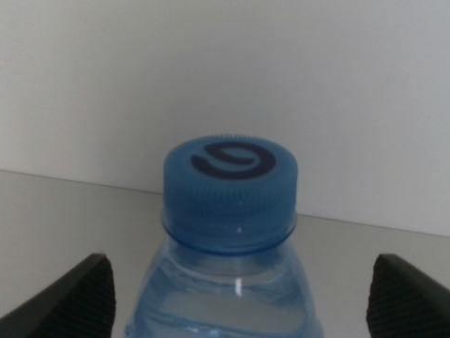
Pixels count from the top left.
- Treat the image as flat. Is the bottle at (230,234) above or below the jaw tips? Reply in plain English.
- In the image, the bottle at (230,234) is above the jaw tips.
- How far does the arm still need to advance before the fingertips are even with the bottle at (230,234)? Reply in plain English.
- Looking down the gripper's axis, the fingertips are behind the bottle at (230,234) by 8 inches.
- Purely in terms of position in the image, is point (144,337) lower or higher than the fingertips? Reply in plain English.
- Point (144,337) is lower in the image.
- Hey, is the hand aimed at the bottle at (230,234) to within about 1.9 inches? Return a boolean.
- false
